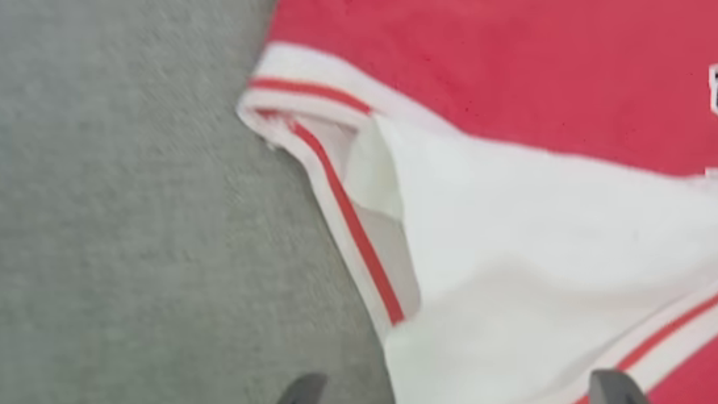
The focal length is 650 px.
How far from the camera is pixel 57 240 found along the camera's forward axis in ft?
0.523

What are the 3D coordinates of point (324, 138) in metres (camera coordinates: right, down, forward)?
(-0.008, -0.016, 0.176)

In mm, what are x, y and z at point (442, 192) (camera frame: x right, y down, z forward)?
(21, -3, 163)

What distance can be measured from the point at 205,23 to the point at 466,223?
0.088 meters

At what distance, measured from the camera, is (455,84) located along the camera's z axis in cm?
19.1

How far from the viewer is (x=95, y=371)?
5.94 inches

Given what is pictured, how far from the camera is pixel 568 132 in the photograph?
198 mm

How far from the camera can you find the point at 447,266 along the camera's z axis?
158mm

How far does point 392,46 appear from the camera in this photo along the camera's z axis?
191 millimetres

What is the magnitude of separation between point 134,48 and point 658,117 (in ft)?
0.522

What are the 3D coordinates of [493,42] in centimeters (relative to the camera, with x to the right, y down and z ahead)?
(4.1, -4.9, 19.9)

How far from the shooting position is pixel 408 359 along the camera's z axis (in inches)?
6.20

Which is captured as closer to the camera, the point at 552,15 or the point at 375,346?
the point at 375,346

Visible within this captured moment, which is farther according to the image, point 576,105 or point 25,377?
point 576,105

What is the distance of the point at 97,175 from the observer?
0.166m

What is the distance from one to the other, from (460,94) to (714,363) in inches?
4.28

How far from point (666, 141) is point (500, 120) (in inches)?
2.45

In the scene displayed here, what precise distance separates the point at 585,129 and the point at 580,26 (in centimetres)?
3.8

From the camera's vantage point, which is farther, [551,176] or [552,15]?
[552,15]

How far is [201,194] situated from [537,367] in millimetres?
94

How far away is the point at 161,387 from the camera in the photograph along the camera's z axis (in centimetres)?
15.2
